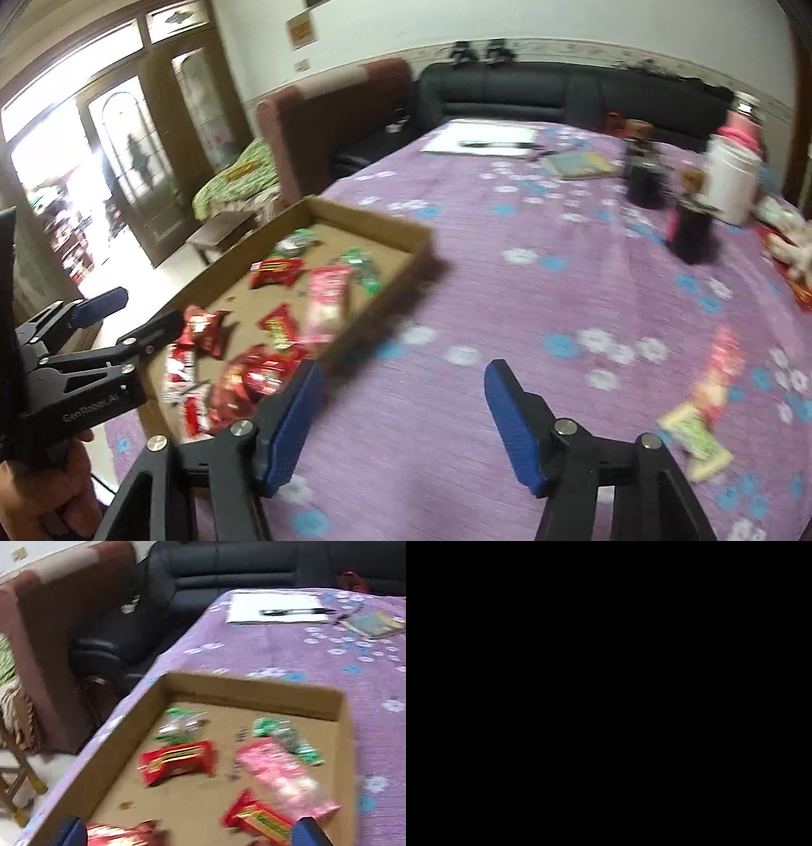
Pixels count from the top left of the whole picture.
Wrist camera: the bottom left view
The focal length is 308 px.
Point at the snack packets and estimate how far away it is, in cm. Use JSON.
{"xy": [174, 764], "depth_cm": 26.1}
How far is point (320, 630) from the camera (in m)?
0.47
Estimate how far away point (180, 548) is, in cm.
139.4
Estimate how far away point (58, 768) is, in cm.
146.3
